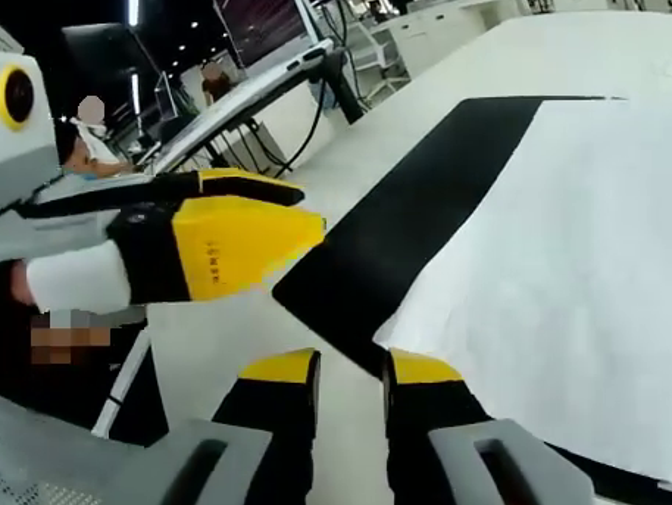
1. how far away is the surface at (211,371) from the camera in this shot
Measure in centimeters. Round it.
Somewhere near 20 centimeters.
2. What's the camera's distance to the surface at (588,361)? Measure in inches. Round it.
It's about 3 inches away.
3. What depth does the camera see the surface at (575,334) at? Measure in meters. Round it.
Somewhere near 0.10 meters.
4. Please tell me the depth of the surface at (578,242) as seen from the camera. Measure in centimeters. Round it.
I'd say 13 centimeters.
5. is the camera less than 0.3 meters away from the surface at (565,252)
yes
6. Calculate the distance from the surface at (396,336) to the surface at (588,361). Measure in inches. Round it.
Roughly 4 inches.
